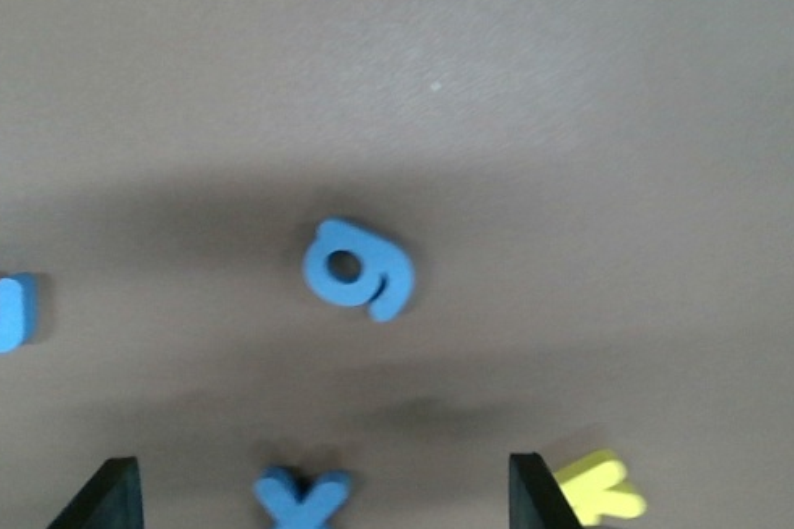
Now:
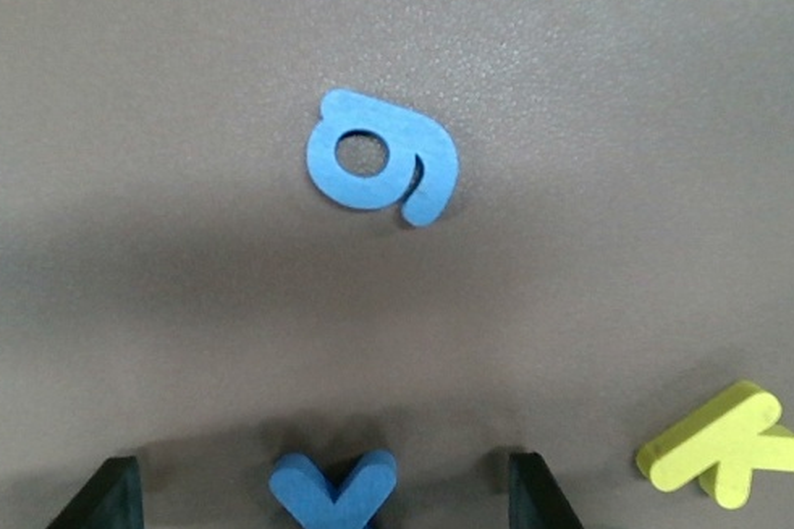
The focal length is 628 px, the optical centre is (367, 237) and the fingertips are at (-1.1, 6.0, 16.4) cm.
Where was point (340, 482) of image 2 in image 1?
[305, 490]
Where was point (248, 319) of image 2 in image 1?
[250, 369]
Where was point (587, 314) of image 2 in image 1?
[499, 390]
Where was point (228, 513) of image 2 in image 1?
[220, 503]
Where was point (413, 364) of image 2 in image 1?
[367, 414]
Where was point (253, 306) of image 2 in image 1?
[254, 361]
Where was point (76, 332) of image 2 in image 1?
[125, 364]
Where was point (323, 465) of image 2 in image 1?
[294, 477]
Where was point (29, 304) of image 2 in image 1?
[95, 341]
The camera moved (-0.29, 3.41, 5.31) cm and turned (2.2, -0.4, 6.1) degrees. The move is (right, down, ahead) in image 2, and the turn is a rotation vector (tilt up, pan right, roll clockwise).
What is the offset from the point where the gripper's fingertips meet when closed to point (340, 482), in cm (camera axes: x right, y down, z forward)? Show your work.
Match in image 1: (305, 490)
Lens distortion: small
With the camera's turn undone = (305, 490) rotated by (-2.2, 0.4, -6.1) degrees = (337, 523)
Shift in y = 523 - 482 = 41 px
Pixels from centre = 523 - 237 = 286 px
Depth = (focal length * move down - pixels from centre * move ahead) / shift = (628 * 3.41 - 286 * 5.31) / 41 = (2141.48 - 1518.66) / 41 = 622.82 / 41 = 15.2 cm
Right of the camera = (x - centre x) * depth / focal length = (340 - 367) * 15.2 / 628 = -0.7 cm
Down from the camera = (y - centre y) * depth / focal length = (482 - 237) * 15.2 / 628 = 5.9 cm
From the fingertips = (right, down, depth) - fingertips = (-0.7, 5.9, 15.2) - (-1.1, 6.0, 16.4) = (0.4, -0.1, -1.2) cm
Between the fingers? yes
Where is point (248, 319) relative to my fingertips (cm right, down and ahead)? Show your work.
Match in image 1: (250, 369)
Lens distortion: small
With the camera's turn undone = (250, 369) rotated by (-2.2, 0.4, -6.1) degrees = (270, 406)
Shift in y = 406 - 319 = 87 px
Pixels from centre = 406 - 237 = 169 px
Depth = (focal length * move down - pixels from centre * move ahead) / shift = (628 * 3.41 - 169 * 5.31) / 87 = (2141.48 - 897.39) / 87 = 1244.09 / 87 = 14.3 cm
Right of the camera = (x - centre x) * depth / focal length = (248 - 367) * 14.3 / 628 = -2.7 cm
Down from the camera = (y - centre y) * depth / focal length = (319 - 237) * 14.3 / 628 = 1.9 cm
From the fingertips = (right, down, depth) - fingertips = (-2.7, 1.9, 14.3) - (-1.1, 6.0, 16.4) = (-1.6, -4.1, -2.1) cm
Between the fingers? no
